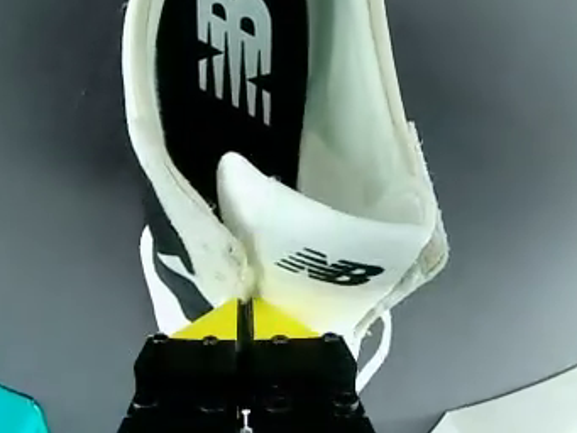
Query: Check: point [119, 154] nearer than 10 cm to camera? True or false?
Result: false
Query: What's farther from the viewpoint: point [464, 90] or point [107, 60]? Tell me briefly.
Result: The more distant is point [464, 90].
Query: Say the depth of point [127, 176]. Report lengths in centimetres. A rough figure will do. Tell me briefly.
Result: Roughly 18 cm.
Query: What depth does the camera see point [97, 200] at in centimetres? A rough figure will do. Tell me briefly.
Result: 18 cm or so.
Query: Compute the depth of point [93, 247] in camera coordinates. Report lengths in centimetres. A rough figure will do. Tell me briefly.
Result: That's 19 cm.
Query: From this vantage point, how far off is point [530, 104] in centimetres? A rough figure will do. Tell me briefly.
Result: Somewhere near 21 cm.
Query: I'm wondering how far point [464, 90] is from point [530, 104]. Report lengths in centimetres. A rough figure will do. Tell me briefly.
Result: Approximately 7 cm.
